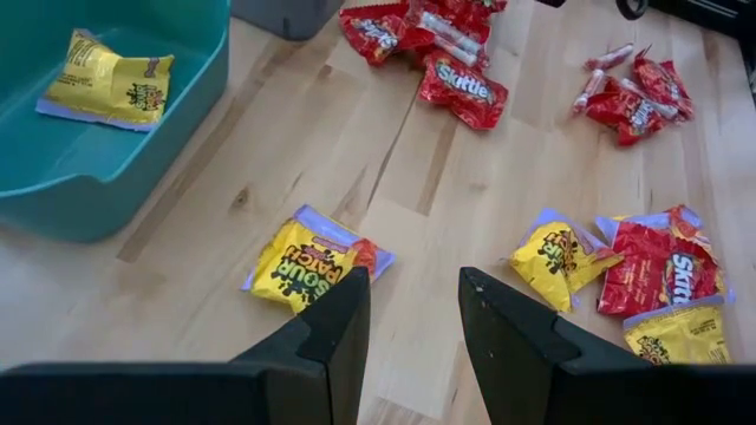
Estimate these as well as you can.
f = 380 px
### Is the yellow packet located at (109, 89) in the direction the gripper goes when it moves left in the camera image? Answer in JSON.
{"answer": "yes"}

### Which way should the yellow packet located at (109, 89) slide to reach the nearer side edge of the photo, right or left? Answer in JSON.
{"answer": "left"}

